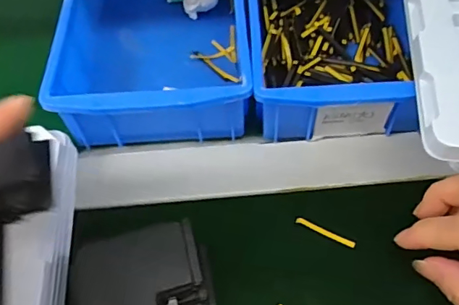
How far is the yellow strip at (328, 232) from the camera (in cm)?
31.7
